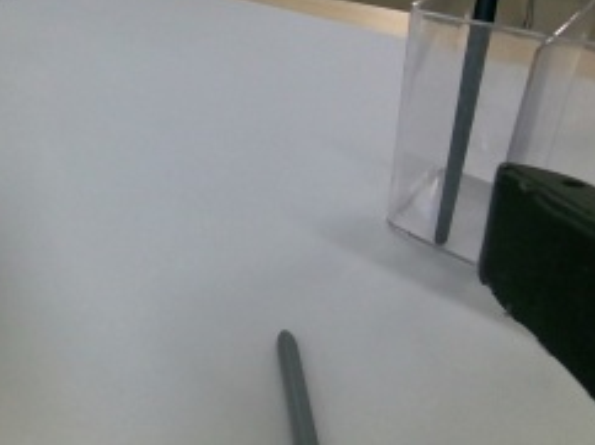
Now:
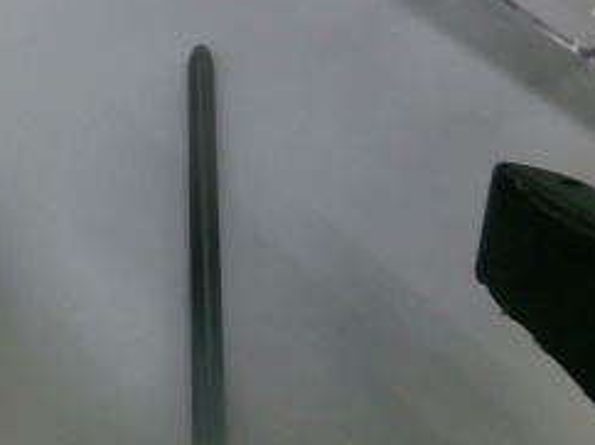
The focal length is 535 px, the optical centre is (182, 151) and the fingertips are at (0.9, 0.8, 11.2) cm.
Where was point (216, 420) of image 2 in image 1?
out of view
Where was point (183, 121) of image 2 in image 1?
[278, 391]
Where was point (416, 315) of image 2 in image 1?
out of view
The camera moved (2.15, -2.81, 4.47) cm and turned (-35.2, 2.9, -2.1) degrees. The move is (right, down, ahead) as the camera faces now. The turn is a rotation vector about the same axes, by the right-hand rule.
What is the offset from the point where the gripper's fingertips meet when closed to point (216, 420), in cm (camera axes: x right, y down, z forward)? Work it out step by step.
Same point in image 1: out of view, so can't triangulate
Estimated depth ≈ 12.1 cm
Right of the camera = (x - centre x) * depth / focal length = (216 - 182) * 12.1 / 535 = 0.8 cm
Down from the camera = (y - centre y) * depth / focal length = (420 - 151) * 12.1 / 535 = 6.1 cm
From the fingertips = (right, down, depth) - fingertips = (0.8, 6.1, 12.1) - (0.9, 0.8, 11.2) = (-0.1, 5.3, 0.9) cm
Would the fingertips close on that exact spot? no
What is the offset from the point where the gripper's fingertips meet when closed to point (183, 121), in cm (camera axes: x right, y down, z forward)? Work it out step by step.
Same point in image 1: (278, 391)
Lens distortion: small
Corrected for the turn = (278, 391) rotated by (35.2, -2.9, 2.1) degrees = (241, 49)
Shift in y = 49 - 121 = -72 px
Pixels from centre = 49 - 151 = -102 px
Depth = (focal length * move down - pixels from centre * move ahead) / shift = (535 * (-2.81) - (-102) * 4.47) / (-72) = (-1503.35 - (-455.94)) / (-72) = -1047.41 / (-72) = 14.5 cm
Right of the camera = (x - centre x) * depth / focal length = (183 - 182) * 14.5 / 535 = 0.0 cm
Down from the camera = (y - centre y) * depth / focal length = (121 - 151) * 14.5 / 535 = -0.8 cm
From the fingertips = (right, down, depth) - fingertips = (0.0, -0.8, 14.5) - (0.9, 0.8, 11.2) = (-0.9, -1.6, 3.3) cm
Would the fingertips close on that exact spot? no
